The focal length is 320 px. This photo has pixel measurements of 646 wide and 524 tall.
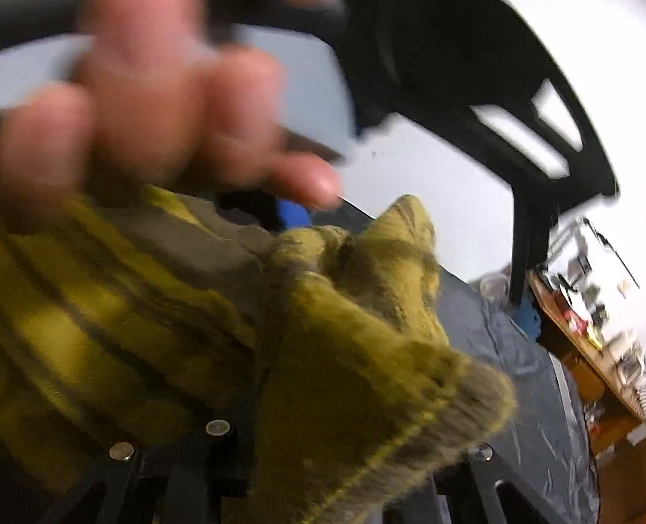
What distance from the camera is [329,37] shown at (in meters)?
0.074

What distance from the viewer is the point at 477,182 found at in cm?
139.8

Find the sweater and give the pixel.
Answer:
(347, 358)

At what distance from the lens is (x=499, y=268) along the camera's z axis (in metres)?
1.581

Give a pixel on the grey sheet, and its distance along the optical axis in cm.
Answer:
(534, 410), 35.1 cm

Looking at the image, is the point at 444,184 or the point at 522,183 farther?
the point at 444,184

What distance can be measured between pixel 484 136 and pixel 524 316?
1.580 m

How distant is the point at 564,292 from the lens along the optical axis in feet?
4.269

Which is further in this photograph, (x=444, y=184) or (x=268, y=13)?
(x=444, y=184)

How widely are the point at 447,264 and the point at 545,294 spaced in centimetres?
57.1

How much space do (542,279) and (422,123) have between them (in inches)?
69.13

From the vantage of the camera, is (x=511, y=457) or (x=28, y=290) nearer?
(x=28, y=290)

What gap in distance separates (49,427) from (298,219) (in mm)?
195

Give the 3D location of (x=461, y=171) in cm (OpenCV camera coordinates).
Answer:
(66.7, -43.9, 139.9)

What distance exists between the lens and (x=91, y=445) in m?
0.124

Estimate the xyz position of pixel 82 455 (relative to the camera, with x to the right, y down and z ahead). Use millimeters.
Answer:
(-135, 108, 116)

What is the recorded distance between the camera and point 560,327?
3.717 ft

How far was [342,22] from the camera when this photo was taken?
2.75 inches

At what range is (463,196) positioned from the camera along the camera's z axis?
145.4 cm
